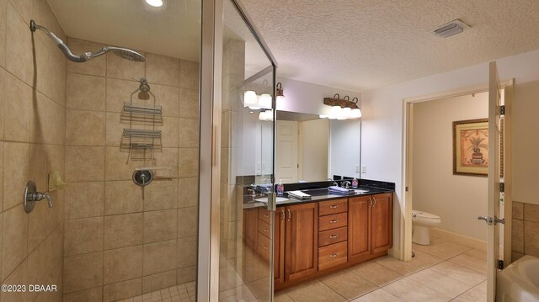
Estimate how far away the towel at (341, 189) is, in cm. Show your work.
Edge pixels: (327, 188), (354, 191)
Actual span ≈ 35.8 cm
Span in pixels = √((354 - 327)² + (191 - 188)²) = 27 px
Focal length ≈ 230 px
Depth = focal length × actual span / span in pixels = 230 × 35.8 / 27 = 305.0 cm
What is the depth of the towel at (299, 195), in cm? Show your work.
Edge pixels: (287, 192), (311, 197)
Actual span ≈ 27.4 cm
Span in pixels = √((311 - 287)² + (197 - 192)²) = 25 px
Depth = focal length × actual span / span in pixels = 230 × 27.4 / 25 = 252.1 cm
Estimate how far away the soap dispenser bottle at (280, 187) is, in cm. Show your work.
Edge pixels: (279, 179), (280, 195)
Actual span ≈ 18.7 cm
Span in pixels = √((280 - 279)² + (195 - 179)²) = 16 px
Depth = focal length × actual span / span in pixels = 230 × 18.7 / 16 = 268.8 cm
